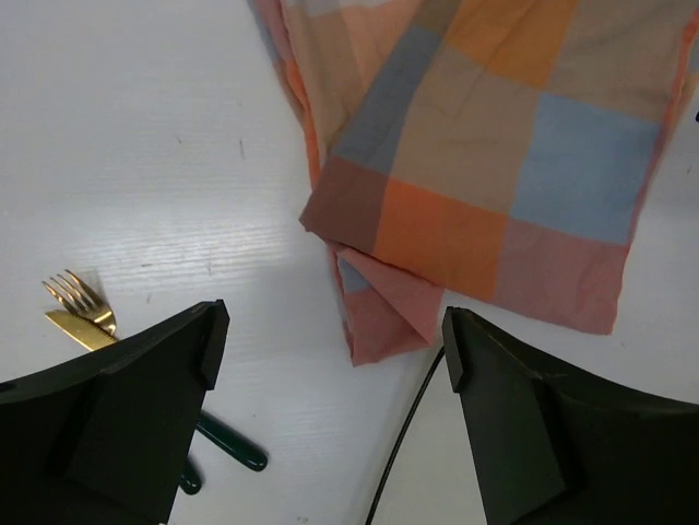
If the gripper must avoid moving toward the fork at (83, 303), should it shift left or right in the camera image?
A: left
B: right
Answer: B
To drag the cloth at (494, 131) toward the middle of the image, which side of it do you hold, left or right?
A: left
B: right
Answer: A
If the arm was aimed at the dark green handle at (236, 445) but stopped at the fork at (83, 303), on which side of its target did it miss, right or left?
A: left
B: right
Answer: A
